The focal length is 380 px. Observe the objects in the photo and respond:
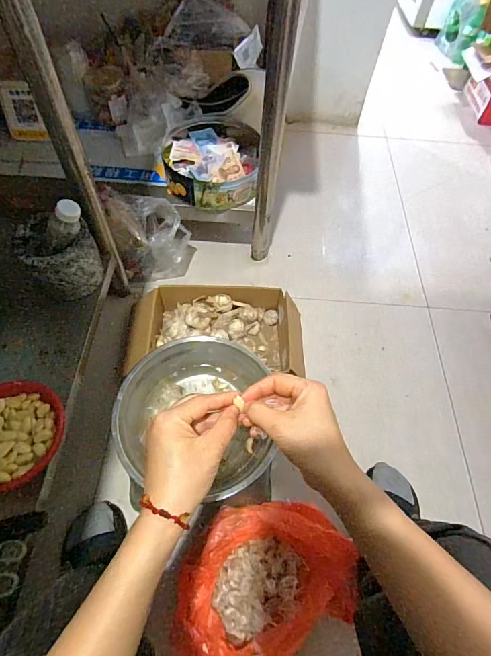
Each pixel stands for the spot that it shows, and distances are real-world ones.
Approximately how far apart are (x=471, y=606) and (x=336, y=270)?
97.4 cm

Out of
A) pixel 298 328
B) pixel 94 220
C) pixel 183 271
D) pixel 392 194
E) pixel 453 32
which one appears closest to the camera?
pixel 94 220

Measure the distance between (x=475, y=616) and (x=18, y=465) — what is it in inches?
23.42

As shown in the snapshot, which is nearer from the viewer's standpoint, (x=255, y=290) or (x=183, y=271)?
(x=255, y=290)

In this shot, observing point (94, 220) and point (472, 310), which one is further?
point (472, 310)

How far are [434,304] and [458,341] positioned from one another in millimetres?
147

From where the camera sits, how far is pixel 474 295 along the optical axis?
1.159 meters

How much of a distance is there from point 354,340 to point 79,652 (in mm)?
878

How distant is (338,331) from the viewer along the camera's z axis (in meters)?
1.018

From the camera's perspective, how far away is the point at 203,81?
1.051m

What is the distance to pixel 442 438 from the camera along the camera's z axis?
2.936ft

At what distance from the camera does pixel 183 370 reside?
670 millimetres

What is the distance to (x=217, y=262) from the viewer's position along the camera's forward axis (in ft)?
3.733

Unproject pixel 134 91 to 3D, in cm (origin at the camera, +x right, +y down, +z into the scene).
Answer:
(-32.1, -68.2, 107.5)

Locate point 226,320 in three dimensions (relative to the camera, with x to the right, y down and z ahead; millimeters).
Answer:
(-49, -20, 953)

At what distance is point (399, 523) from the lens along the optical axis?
301 mm

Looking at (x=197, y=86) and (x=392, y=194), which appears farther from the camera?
(x=392, y=194)

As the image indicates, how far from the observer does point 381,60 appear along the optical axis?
2.131m

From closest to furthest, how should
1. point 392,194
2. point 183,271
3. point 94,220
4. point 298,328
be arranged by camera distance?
1. point 94,220
2. point 298,328
3. point 183,271
4. point 392,194

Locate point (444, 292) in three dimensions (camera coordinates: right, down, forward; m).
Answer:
(0.616, -0.110, 1.174)

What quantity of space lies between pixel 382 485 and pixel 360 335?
1.257 feet

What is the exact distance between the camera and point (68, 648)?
256 mm

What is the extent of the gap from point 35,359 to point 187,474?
21.82 inches
